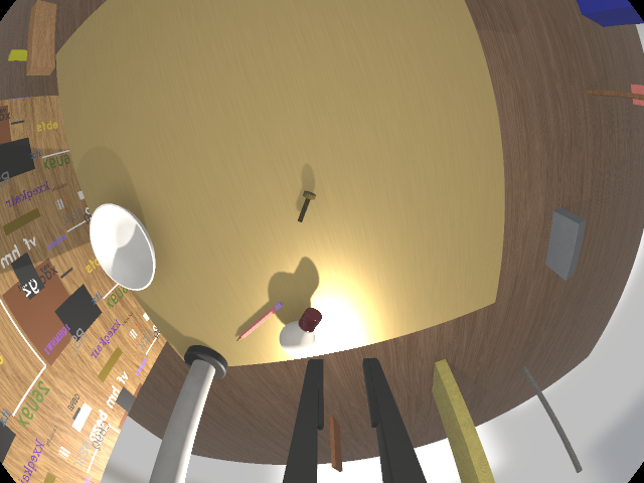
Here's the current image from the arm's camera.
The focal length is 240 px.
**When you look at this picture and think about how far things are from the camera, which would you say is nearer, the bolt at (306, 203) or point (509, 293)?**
The bolt at (306, 203).

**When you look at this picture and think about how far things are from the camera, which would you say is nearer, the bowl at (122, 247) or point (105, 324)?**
The bowl at (122, 247).

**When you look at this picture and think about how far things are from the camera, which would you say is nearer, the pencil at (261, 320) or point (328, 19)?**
Point (328, 19).

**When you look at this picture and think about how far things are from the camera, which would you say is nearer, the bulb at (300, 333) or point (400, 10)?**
Point (400, 10).

